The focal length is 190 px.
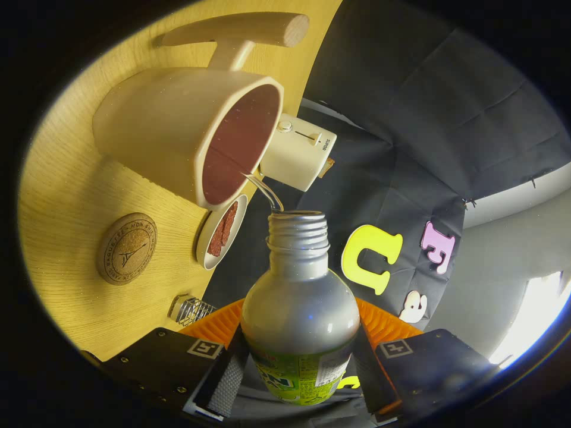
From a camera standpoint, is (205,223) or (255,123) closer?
(255,123)

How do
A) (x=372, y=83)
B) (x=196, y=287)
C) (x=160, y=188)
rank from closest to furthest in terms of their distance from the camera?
(x=160, y=188) < (x=196, y=287) < (x=372, y=83)

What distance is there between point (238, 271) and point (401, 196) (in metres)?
0.79

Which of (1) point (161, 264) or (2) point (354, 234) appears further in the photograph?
(2) point (354, 234)

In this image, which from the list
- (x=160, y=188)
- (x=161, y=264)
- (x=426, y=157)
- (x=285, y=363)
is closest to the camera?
(x=285, y=363)

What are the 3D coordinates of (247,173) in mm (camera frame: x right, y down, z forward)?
(-23, -28, 113)

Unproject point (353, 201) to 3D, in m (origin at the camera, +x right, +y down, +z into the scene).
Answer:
(0.267, -0.057, 0.742)

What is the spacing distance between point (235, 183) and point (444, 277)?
123.7 centimetres

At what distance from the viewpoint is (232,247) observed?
2.083 ft

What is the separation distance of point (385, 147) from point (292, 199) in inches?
23.02

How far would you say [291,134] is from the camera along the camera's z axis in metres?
0.38

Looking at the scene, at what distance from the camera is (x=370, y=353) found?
0.06 metres

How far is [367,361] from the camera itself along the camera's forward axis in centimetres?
6.0

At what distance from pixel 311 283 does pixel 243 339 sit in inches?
2.24

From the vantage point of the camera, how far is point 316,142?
1.245 feet

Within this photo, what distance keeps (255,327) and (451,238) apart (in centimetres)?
123.9

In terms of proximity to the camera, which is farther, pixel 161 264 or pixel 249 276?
pixel 249 276

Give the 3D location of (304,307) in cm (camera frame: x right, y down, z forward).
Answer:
(0.8, 4.6, 7.6)

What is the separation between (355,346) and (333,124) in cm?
93.4

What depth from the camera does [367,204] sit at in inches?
29.60

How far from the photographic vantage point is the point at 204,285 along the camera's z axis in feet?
1.41

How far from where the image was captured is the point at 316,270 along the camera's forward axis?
85mm

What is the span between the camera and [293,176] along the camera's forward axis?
460 millimetres
